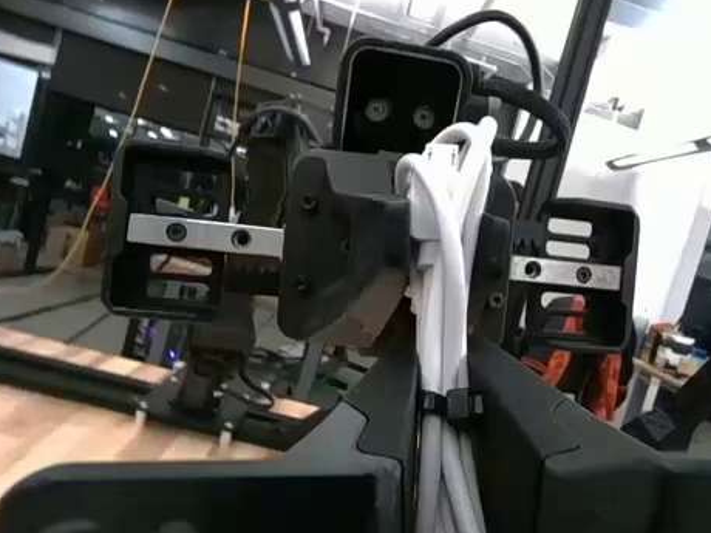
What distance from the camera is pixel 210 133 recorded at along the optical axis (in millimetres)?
4449

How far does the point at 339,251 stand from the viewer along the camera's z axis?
0.487ft

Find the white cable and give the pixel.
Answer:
[442,300]

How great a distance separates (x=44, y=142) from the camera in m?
4.010

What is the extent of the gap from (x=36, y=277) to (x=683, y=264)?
200.11 inches

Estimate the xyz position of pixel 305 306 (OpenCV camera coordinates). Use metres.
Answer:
(-0.015, 0.012, 0.150)

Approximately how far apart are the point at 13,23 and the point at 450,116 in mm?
5449

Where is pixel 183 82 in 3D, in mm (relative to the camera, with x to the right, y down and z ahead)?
(-1476, -1583, 4427)

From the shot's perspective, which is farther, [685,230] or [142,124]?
[142,124]

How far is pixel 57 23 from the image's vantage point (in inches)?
172.53

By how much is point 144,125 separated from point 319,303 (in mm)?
4793

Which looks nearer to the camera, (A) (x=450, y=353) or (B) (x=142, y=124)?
(A) (x=450, y=353)

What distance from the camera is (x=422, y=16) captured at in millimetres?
4080

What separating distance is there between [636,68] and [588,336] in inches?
167.88

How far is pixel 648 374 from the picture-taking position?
11.612ft

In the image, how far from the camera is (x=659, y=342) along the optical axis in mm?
3626

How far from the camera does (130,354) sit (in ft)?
8.234

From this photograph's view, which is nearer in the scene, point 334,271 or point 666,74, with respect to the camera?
point 334,271
